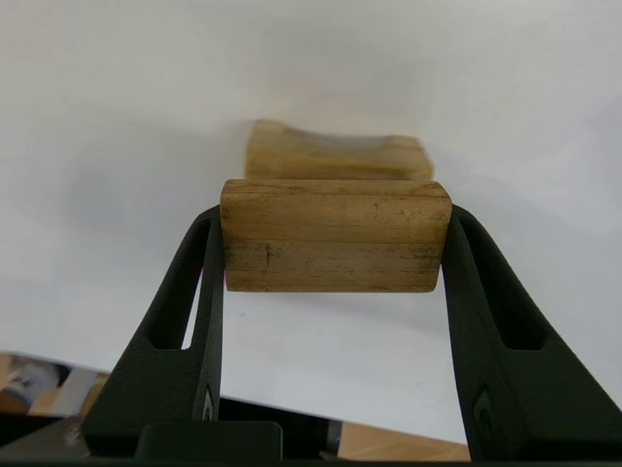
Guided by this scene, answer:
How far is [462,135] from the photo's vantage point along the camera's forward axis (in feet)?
0.568

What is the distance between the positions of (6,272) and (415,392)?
21.5cm

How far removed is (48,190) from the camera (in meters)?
0.172

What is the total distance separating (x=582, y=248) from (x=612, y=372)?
88 mm

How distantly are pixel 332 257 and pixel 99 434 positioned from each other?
0.082 metres

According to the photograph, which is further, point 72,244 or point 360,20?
point 72,244

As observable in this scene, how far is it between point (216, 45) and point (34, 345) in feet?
0.576

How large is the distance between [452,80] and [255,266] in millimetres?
105

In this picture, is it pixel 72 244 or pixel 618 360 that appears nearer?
pixel 72 244

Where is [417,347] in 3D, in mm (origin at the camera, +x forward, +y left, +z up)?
(216, -54, -58)

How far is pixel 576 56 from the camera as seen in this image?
16.1cm

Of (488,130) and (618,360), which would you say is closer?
(488,130)

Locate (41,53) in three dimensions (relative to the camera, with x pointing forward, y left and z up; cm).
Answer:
(15.0, 10.0, 6.7)

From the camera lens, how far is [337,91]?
0.163 m

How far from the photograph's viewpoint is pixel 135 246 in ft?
0.608

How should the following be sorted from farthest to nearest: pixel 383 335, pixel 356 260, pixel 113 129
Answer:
pixel 383 335 → pixel 113 129 → pixel 356 260

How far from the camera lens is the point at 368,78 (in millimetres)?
162

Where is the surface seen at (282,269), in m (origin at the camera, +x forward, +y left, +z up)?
(0.136, 0.010, -0.012)

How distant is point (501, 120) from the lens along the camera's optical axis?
0.560ft

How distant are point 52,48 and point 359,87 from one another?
0.116m

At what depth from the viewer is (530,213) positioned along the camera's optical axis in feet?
0.618

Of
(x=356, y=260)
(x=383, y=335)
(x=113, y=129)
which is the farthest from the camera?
(x=383, y=335)

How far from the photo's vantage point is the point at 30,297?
0.640 ft
